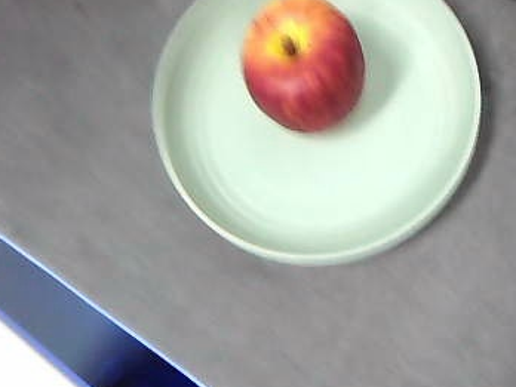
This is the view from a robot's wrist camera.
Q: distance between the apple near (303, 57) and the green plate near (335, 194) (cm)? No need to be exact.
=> approximately 9 centimeters
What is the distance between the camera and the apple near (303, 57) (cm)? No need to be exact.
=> approximately 37 centimeters
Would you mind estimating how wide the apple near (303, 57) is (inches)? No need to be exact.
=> approximately 3 inches
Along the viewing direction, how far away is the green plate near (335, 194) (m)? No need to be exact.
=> approximately 0.42 meters
